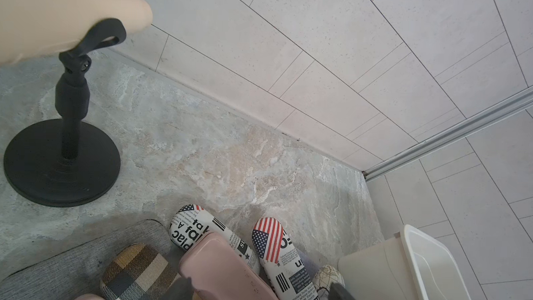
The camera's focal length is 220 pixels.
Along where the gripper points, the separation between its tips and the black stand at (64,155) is 18.2 cm.
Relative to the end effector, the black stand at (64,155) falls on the left.
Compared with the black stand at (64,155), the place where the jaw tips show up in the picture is lower.
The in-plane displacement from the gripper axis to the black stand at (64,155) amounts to 23.9 cm left and 3.2 cm down.
